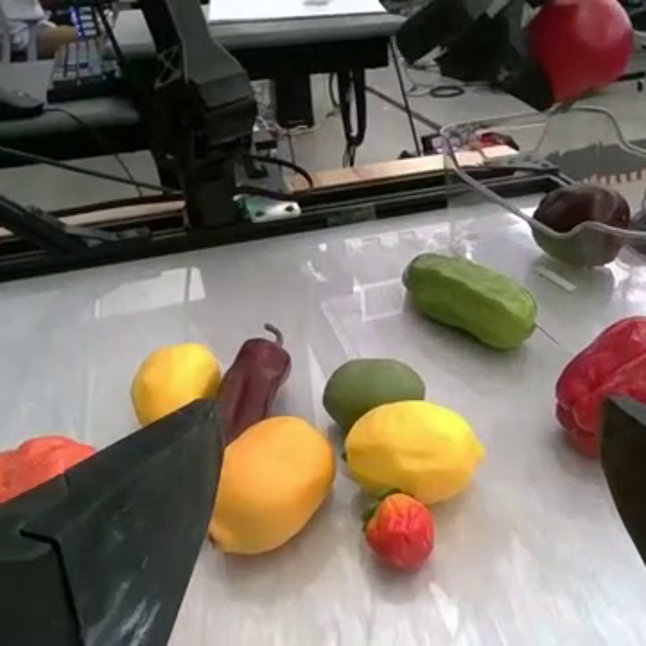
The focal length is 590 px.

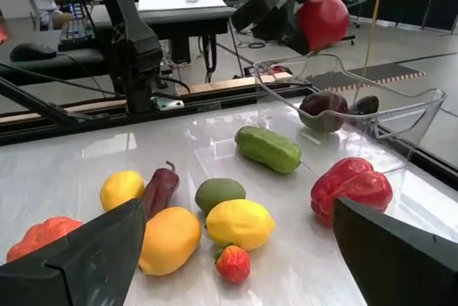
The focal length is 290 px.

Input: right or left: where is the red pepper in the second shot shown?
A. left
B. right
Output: B
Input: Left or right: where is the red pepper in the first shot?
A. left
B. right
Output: B
